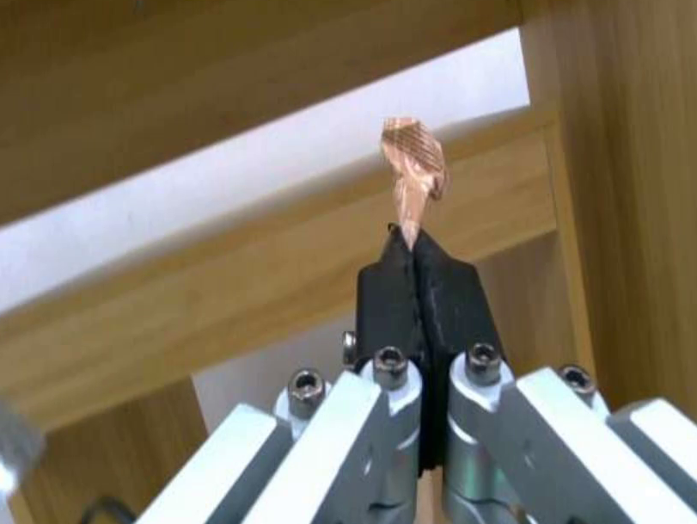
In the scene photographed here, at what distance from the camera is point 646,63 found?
1.161 ft

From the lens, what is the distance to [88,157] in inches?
22.36

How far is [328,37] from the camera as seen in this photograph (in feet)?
1.83

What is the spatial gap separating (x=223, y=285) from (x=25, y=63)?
388mm

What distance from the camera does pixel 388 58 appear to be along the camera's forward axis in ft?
1.86

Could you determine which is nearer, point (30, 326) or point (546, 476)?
point (546, 476)

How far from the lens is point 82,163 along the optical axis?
0.57m

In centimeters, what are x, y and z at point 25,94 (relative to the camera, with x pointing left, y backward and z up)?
(41.1, -55.0, 16.1)

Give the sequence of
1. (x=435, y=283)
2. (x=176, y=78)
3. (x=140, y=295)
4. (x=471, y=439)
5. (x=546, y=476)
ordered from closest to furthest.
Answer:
(x=546, y=476) < (x=471, y=439) < (x=435, y=283) < (x=140, y=295) < (x=176, y=78)

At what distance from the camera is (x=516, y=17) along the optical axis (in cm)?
56.2

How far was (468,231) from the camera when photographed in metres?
0.40

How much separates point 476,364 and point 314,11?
21.07 inches

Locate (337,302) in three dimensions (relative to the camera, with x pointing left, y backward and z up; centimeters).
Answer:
(1.0, -39.8, -2.9)

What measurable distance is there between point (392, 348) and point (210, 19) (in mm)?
547

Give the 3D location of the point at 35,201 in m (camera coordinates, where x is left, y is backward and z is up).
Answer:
(0.415, -0.575, 0.060)

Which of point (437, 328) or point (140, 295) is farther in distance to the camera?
point (140, 295)

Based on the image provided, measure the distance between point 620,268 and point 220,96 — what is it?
522 mm

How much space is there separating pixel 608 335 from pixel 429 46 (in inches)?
14.40

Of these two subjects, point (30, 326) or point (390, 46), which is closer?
point (30, 326)

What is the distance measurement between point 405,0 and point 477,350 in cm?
53.7

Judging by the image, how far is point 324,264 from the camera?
394 mm

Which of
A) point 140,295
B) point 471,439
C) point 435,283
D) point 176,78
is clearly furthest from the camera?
point 176,78

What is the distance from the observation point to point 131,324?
38.8 centimetres
